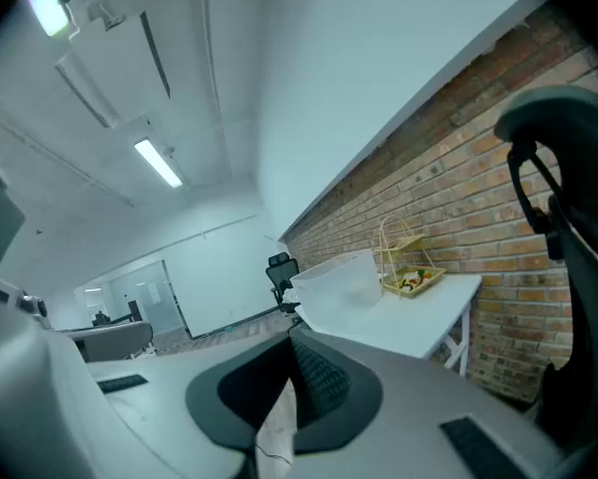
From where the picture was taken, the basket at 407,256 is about 2.5 feet away.
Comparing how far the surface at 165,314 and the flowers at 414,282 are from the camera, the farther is the surface at 165,314.
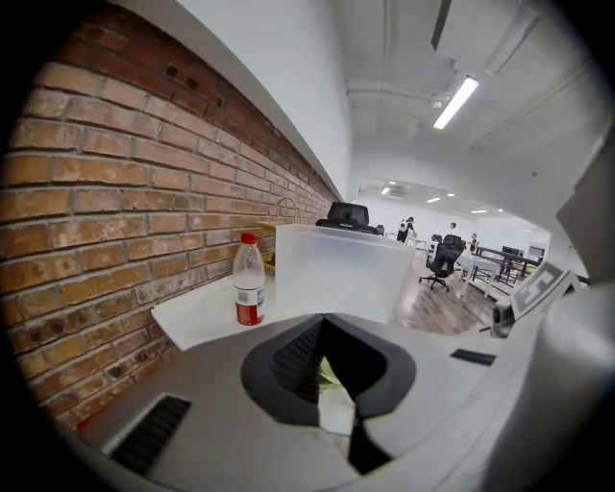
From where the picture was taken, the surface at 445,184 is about 7.8 feet away.
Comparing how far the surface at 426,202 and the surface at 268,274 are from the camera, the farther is the surface at 426,202.
